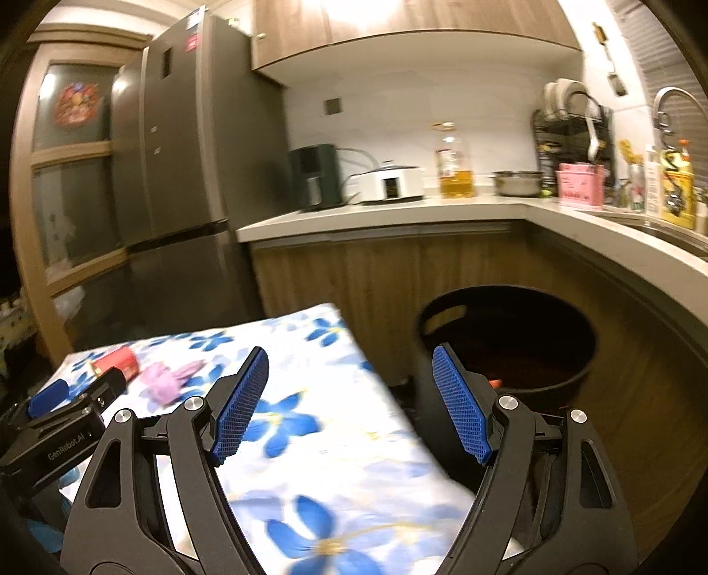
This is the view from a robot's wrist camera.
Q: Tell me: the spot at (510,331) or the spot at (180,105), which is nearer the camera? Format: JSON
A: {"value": "spot at (510,331)"}
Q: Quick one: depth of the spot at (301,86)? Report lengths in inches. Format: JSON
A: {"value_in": 45.8}
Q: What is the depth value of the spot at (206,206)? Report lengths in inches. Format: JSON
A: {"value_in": 30.6}
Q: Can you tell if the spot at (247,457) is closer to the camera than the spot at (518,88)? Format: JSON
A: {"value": true}
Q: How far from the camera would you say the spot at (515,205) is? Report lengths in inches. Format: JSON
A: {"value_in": 26.2}
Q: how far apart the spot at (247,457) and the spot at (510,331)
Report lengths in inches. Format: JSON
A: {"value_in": 15.1}
